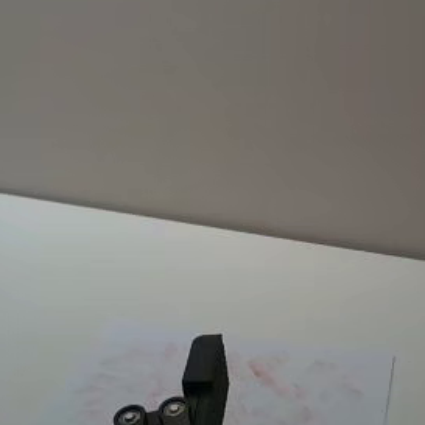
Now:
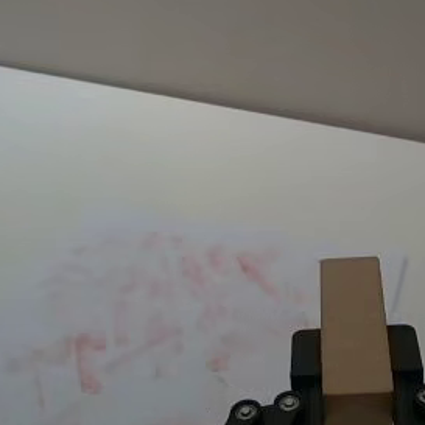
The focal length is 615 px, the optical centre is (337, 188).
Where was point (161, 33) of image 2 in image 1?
[160, 164]
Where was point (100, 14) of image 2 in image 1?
[104, 148]
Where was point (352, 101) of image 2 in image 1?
[332, 222]
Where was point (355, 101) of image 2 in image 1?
[334, 222]
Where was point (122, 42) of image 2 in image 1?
[122, 172]
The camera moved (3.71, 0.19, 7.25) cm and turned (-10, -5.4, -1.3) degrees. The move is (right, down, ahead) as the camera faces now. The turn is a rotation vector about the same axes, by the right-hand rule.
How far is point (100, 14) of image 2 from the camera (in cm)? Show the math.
Match in image 1: (104, 148)
Lens distortion: small
Corrected for the turn = (104, 148) rotated by (10, 5.4, 1.3) degrees = (165, 36)
Parallax in x = 165 − 100 = 65 px
Pixels from centre = 165 − 337 = -172 px
Depth = (focal length × move right − pixels from centre × move ahead) ÷ parallax = (615 × 3.71 − (-172) × 7.25) ÷ 65 = (2281.65 − (-1247)) ÷ 65 = 3528.65 ÷ 65 = 54.3 cm
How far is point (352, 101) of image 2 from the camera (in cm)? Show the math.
Match in image 1: (332, 222)
Lens distortion: small
Corrected for the turn = (332, 222) rotated by (10, 5.4, 1.3) degrees = (391, 115)
Parallax in x = 391 − 352 = 39 px
Pixels from centre = 391 − 337 = 54 px
Depth = (focal length × move right − pixels from centre × move ahead) ÷ parallax = (615 × 3.71 − 54 × 7.25) ÷ 39 = (2281.65 − 391.5) ÷ 39 = 1890.15 ÷ 39 = 48.5 cm
